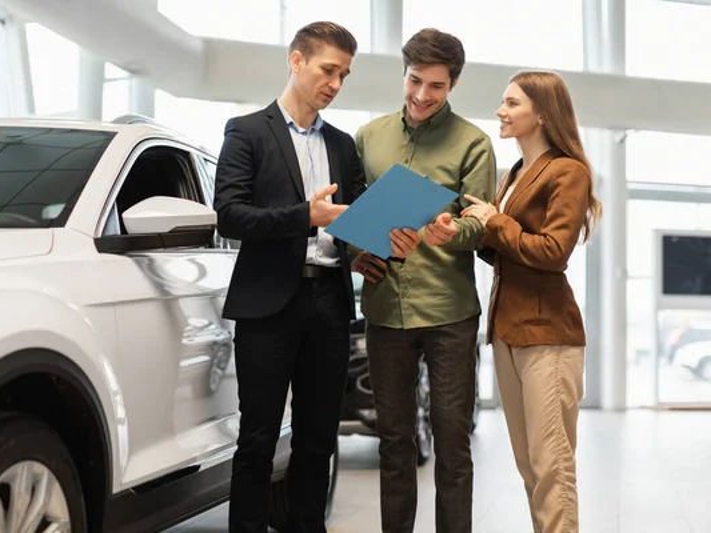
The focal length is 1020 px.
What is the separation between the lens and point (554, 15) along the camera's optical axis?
11803mm

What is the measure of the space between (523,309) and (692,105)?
767 cm

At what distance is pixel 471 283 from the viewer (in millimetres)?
3155

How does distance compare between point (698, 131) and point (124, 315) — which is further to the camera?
point (698, 131)

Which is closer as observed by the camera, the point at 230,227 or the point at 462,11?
the point at 230,227

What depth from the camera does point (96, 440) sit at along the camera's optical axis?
2.38 metres

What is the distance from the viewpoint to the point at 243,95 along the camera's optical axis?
859 centimetres

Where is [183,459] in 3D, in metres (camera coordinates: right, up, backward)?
(-0.48, -0.54, -2.83)

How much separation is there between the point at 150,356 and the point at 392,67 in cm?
680

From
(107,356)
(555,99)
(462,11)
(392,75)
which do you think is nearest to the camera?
(107,356)

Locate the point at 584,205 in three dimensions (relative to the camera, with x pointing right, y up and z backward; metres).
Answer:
(0.66, 0.18, -2.95)

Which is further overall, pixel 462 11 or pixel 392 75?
pixel 462 11

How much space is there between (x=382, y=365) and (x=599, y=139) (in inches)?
352

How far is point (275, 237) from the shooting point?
2796 millimetres

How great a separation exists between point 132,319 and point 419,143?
3.55 feet

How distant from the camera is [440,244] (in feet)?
9.59

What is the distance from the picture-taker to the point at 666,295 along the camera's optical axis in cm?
1127

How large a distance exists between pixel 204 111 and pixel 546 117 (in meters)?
6.85

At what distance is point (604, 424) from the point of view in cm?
951

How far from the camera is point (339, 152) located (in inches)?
122

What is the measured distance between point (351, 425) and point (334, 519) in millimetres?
1530

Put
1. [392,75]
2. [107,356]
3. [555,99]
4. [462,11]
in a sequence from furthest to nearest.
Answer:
1. [462,11]
2. [392,75]
3. [555,99]
4. [107,356]

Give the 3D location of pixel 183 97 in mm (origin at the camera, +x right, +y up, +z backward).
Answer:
(-1469, 1440, -8670)
